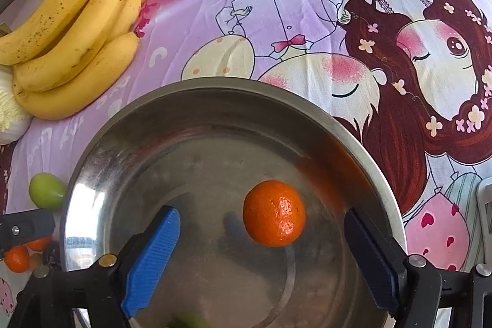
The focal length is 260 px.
| the steel bowl at (213, 92)/the mandarin at (274, 212) farther from lens | The steel bowl |
| the mandarin at (274, 212) width across | 0.034 metres |
| spatial distance the mandarin at (274, 212) to the steel bowl at (213, 92) | 0.082 metres |
